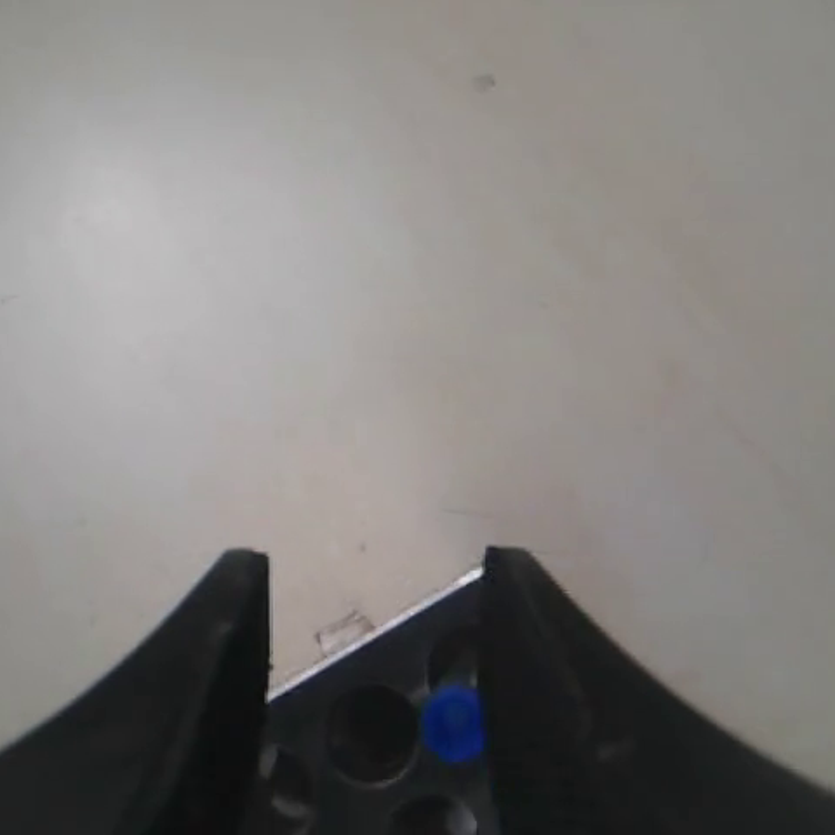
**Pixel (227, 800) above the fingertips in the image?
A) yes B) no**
B

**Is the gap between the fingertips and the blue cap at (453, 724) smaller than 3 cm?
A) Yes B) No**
B

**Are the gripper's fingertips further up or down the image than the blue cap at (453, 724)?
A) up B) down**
A

